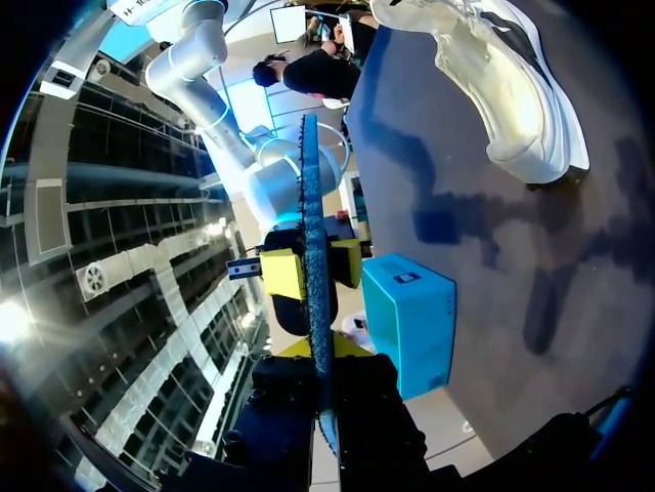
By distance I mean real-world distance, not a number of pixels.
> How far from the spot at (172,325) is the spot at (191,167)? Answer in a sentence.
The distance from the spot at (191,167) to the spot at (172,325) is 162.3 inches.
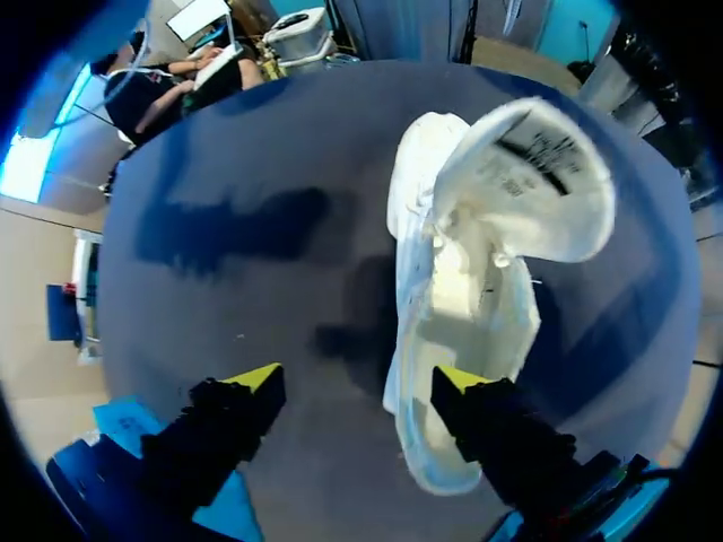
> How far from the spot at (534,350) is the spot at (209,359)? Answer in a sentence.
The distance from the spot at (209,359) to the spot at (534,350) is 15.0 inches.
